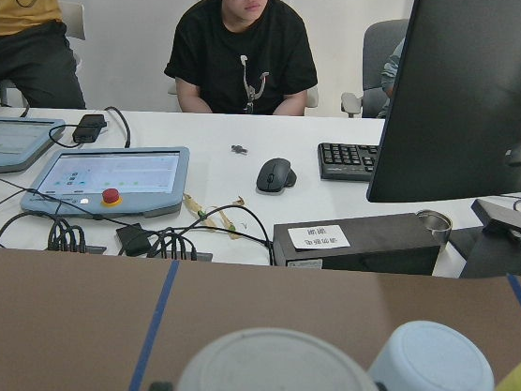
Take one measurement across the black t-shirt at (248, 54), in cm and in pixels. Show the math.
Actual span ≈ 49.5 cm
Edges: (171, 54), (311, 54)
Apparent span = 311 - 171 = 140 px
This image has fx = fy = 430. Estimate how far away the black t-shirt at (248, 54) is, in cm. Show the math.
Depth = focal length * actual span / apparent span = 430 * 49.5 / 140 = 152.0 cm
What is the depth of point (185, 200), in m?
0.828
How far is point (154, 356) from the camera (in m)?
0.428
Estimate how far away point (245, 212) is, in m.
0.803
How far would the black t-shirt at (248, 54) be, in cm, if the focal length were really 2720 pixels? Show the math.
Depth = focal length * actual span / apparent span = 2720 * 49.5 / 140 = 961.7 cm
